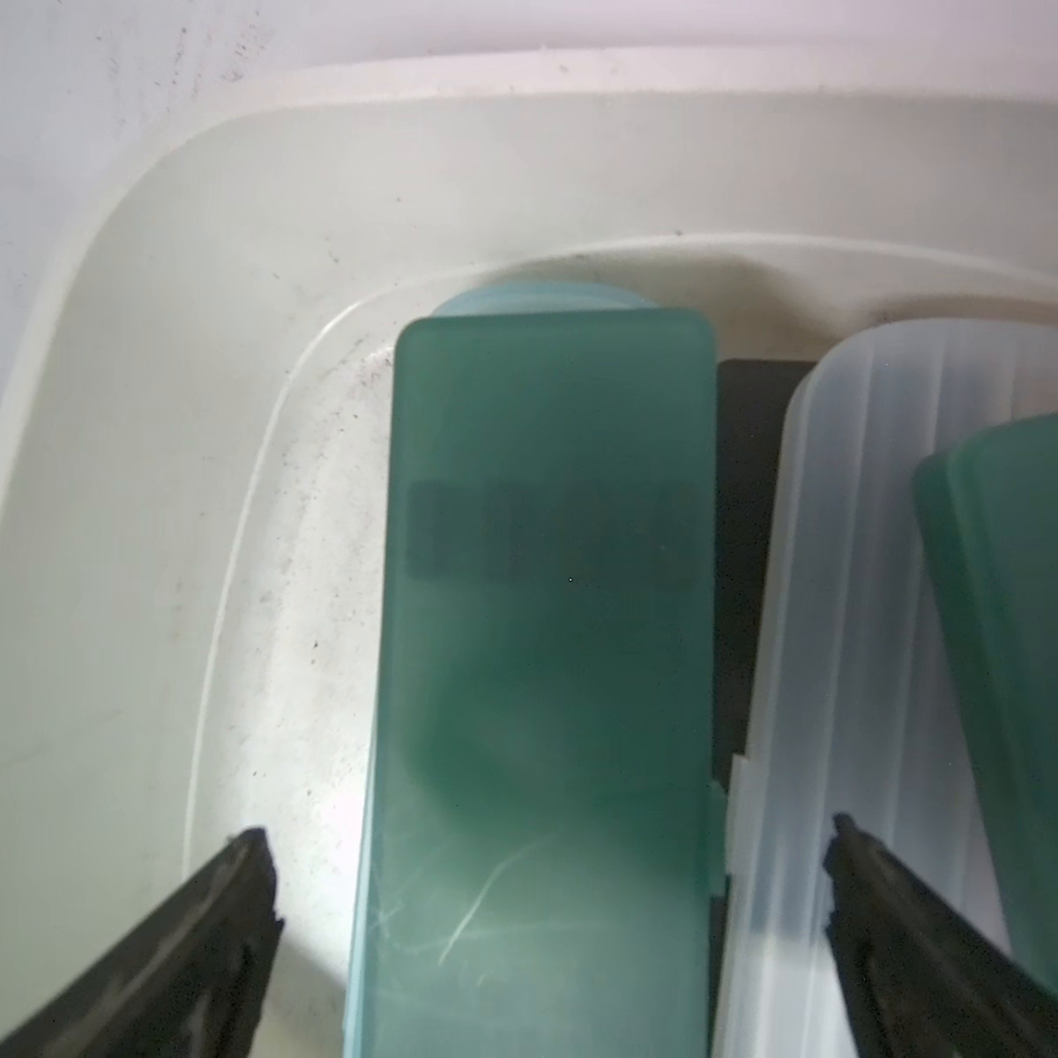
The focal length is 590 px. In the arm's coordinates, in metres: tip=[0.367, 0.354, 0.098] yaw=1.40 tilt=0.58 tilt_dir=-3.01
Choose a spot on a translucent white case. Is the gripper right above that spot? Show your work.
Translucent white case: pixel (871, 642)
Going straight down, the gripper lands at: (560, 817)
Offset right in the image ≈ 0.064 m
Offset up in the image ≈ 0.030 m
Image right, in the arm's axes = (cos(yaw), sin(yaw)) = (cos(1.40), sin(1.40)) = (0.170, 0.985)
Image up, in the arm's axes = (-sin(yaw), cos(yaw)) = (-0.985, 0.170)
Move = offset right × image right + offset up × image up = 0.064 × (0.170, 0.985) + 0.030 × (-0.985, 0.170) = (-0.019, 0.068) m
New position = tip + move = (0.367, 0.354) + (-0.019, 0.068) = (0.348, 0.422) m
Distance to move = √((-0.019)² + 0.068²) = 0.071 m
Lined up (within 0.02 m)? 0.071 ≥ 0.02, so no
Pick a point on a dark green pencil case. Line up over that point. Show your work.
Dark green pencil case: pixel (540, 594)
Going straight down, the gripper lands at: (560, 817)
Offset right in the image ≈ -0.005 m
Offset up in the image ≈ 0.040 m
Image right, in the arm's axes = (cos(yaw), sin(yaw)) = (cos(1.40), sin(1.40)) = (0.170, 0.985)
Image up, in the arm's axes = (-sin(yaw), cos(yaw)) = (-0.985, 0.170)
Move = offset right × image right + offset up × image up = -0.005 × (0.170, 0.985) + 0.040 × (-0.985, 0.170) = (-0.040, 0.002) m
New position = tip + move = (0.367, 0.354) + (-0.040, 0.002) = (0.327, 0.356) m
Distance to move = √((-0.040)² + 0.002²) = 0.040 m
Lined up to begin with (within 0.02 m)? 0.040 ≥ 0.02, so no
